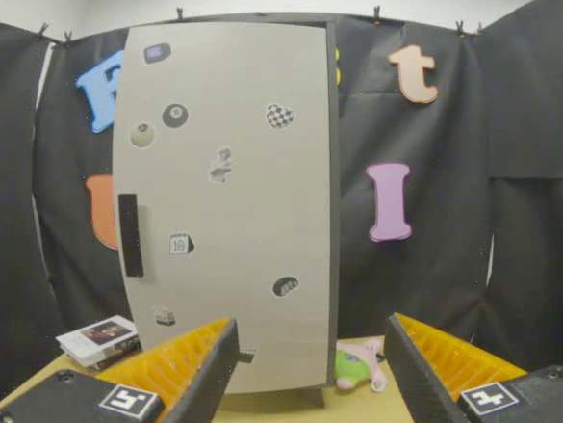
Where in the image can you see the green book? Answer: not found
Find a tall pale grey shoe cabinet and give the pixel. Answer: [230, 206]
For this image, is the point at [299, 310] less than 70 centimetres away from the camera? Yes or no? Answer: yes
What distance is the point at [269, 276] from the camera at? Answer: 52 centimetres
